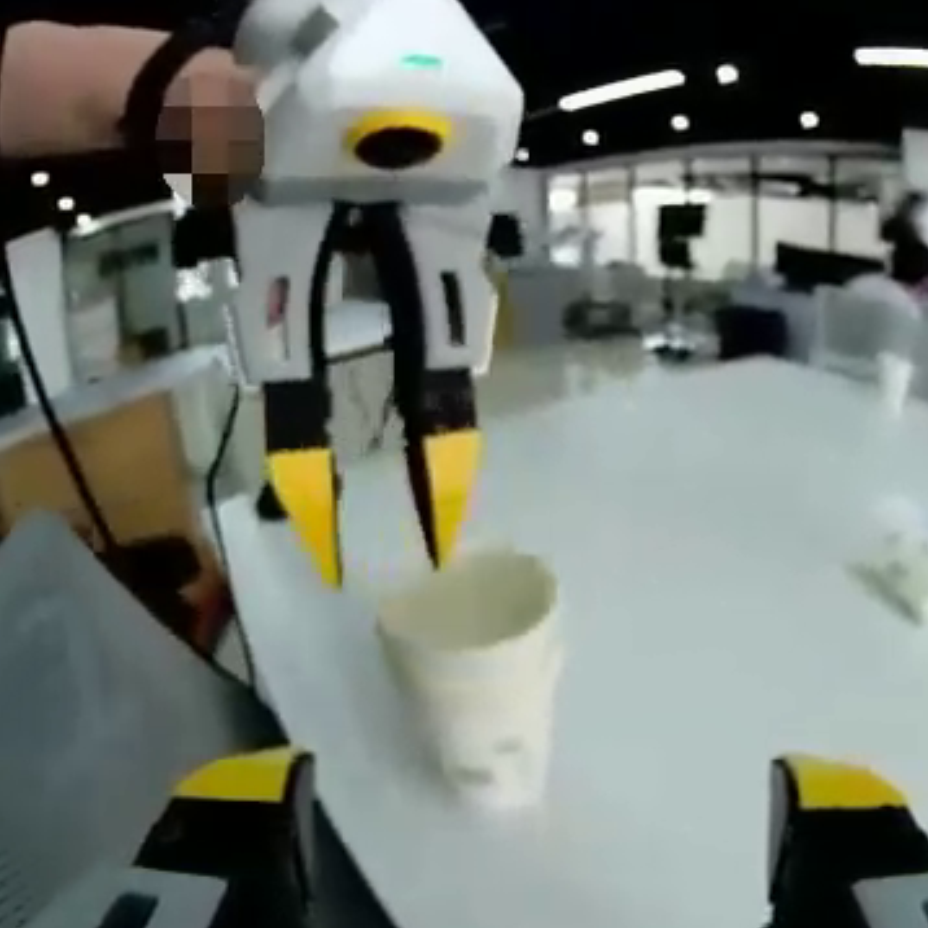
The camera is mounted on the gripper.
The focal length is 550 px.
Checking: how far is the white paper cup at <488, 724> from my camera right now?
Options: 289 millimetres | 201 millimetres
201 millimetres
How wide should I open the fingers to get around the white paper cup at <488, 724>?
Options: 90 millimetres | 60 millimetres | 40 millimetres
60 millimetres
